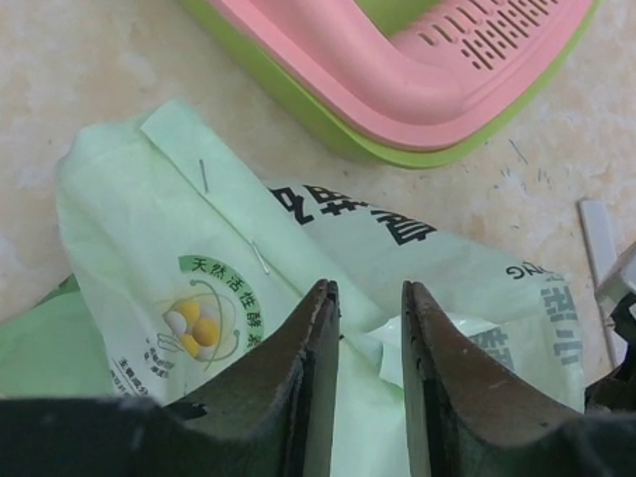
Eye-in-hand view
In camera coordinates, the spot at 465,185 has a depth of 0.450m.
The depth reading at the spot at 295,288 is 0.210m.
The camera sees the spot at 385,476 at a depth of 0.207m.
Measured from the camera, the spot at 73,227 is 0.220m away.
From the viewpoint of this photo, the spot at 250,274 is 0.204m away.
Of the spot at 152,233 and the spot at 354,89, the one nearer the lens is the spot at 152,233.
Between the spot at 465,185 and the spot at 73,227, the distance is 0.304m.
